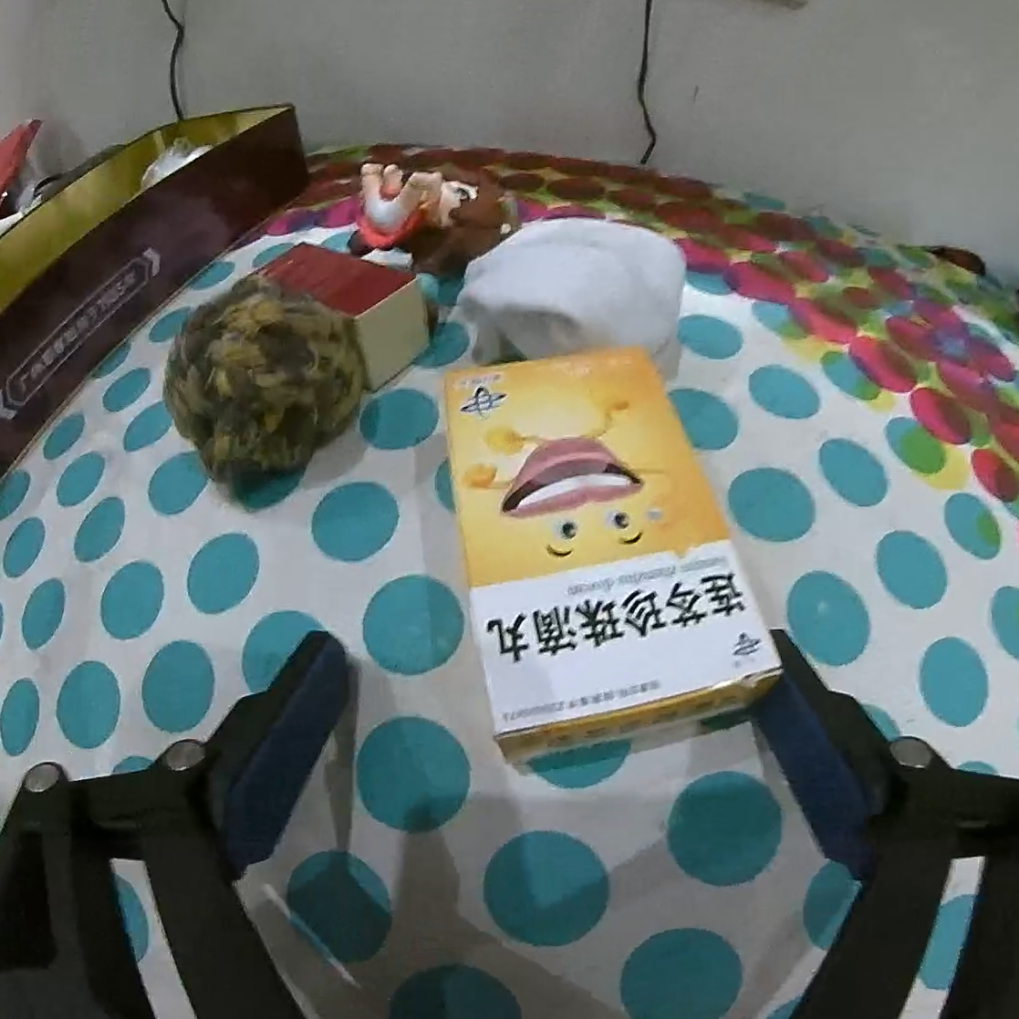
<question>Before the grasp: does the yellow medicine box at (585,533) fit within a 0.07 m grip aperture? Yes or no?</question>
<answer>yes</answer>
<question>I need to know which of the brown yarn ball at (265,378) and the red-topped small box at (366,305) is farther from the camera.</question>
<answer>red-topped small box</answer>
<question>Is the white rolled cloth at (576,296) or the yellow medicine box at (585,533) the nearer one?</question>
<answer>yellow medicine box</answer>
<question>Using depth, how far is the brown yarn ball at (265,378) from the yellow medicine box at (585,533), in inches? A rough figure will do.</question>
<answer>3</answer>
